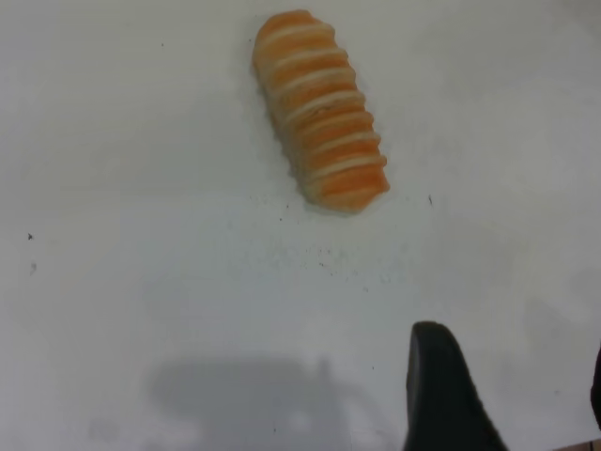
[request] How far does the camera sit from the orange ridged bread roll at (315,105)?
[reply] Roughly 37.8 centimetres.
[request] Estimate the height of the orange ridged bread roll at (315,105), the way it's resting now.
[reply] Roughly 4.2 centimetres.
